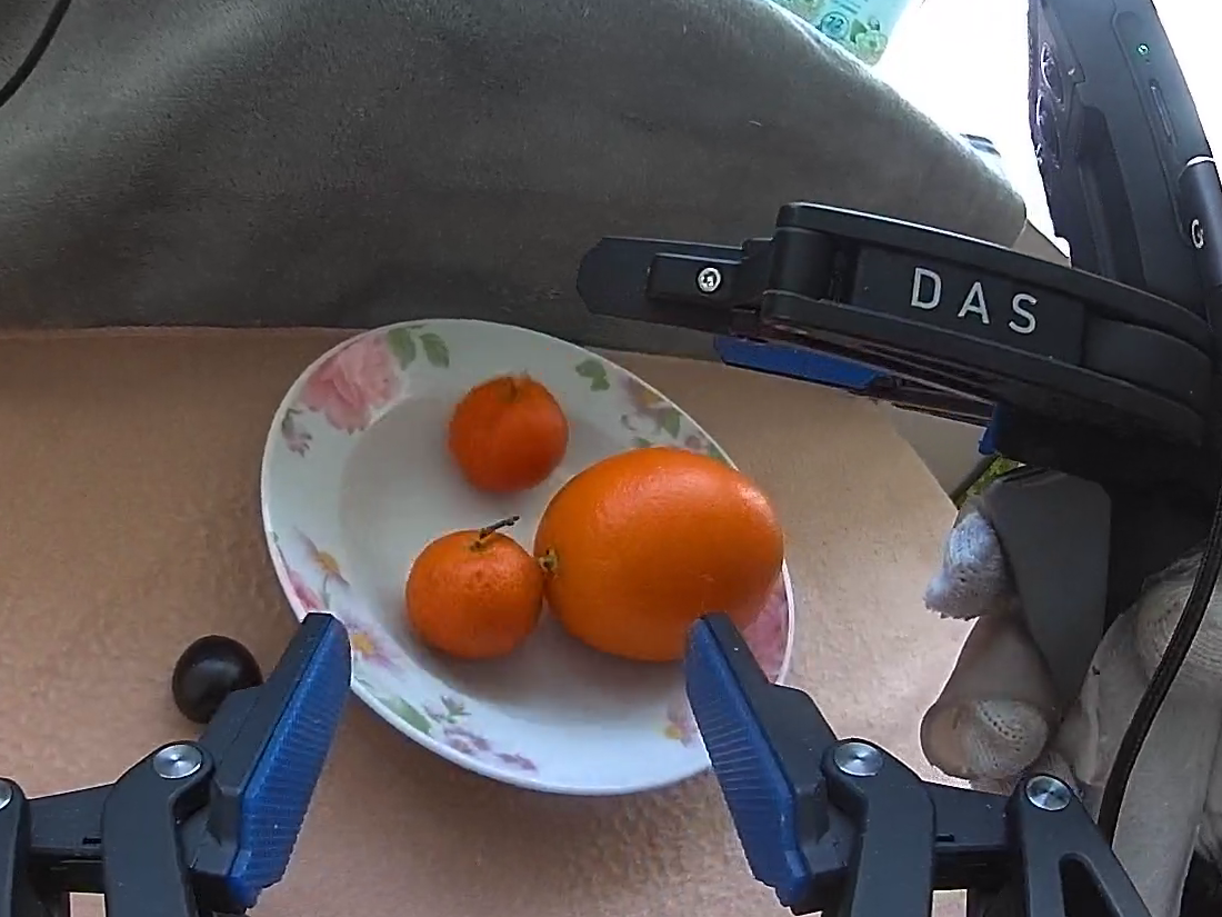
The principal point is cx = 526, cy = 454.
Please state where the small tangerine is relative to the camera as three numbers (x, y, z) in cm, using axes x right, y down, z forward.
(-1.1, 3.8, 17.1)

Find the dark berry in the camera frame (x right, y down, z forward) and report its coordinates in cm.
(-7.3, 5.4, 14.5)

